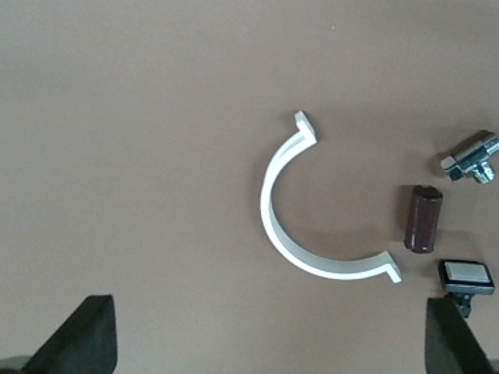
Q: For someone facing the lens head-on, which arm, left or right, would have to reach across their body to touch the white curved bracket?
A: right
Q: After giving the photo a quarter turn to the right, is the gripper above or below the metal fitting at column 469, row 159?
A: above
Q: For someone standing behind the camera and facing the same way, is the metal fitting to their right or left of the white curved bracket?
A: right
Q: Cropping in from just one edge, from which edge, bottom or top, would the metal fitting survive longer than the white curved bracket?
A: bottom
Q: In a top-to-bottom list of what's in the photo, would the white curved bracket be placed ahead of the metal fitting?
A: no
